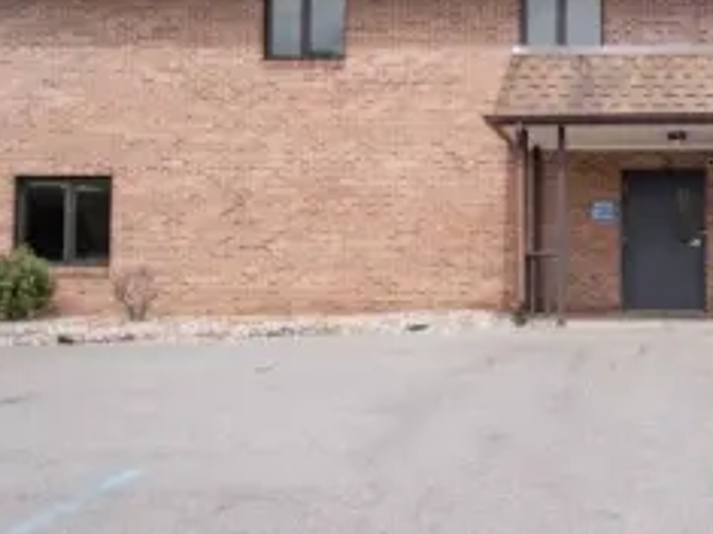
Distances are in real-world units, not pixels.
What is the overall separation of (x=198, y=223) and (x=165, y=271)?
0.86 m

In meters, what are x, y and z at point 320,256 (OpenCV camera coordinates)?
(-0.48, -0.17, 18.21)

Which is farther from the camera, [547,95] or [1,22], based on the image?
[1,22]

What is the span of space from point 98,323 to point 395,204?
175 inches

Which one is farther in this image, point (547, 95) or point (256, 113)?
point (256, 113)

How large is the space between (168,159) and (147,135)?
50 cm

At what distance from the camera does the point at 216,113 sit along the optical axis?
61.5ft

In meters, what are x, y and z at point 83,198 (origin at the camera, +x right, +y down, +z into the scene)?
(-3.99, -1.07, 19.40)

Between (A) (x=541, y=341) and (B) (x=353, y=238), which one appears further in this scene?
(B) (x=353, y=238)

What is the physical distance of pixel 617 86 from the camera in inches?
612

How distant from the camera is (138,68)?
19.1 metres

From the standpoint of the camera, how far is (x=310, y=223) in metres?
18.3

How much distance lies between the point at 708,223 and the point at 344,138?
5.56 m

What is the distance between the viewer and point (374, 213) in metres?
18.0

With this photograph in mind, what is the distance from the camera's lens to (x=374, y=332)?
15.6 meters

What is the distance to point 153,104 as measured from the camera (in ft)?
62.3

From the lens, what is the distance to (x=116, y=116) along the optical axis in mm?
19142

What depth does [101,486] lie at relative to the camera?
23.5ft

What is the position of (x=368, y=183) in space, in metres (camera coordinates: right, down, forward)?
(0.22, -1.24, 18.06)

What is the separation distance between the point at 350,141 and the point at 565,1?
3.85 m

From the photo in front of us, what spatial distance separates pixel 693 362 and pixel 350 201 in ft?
25.3
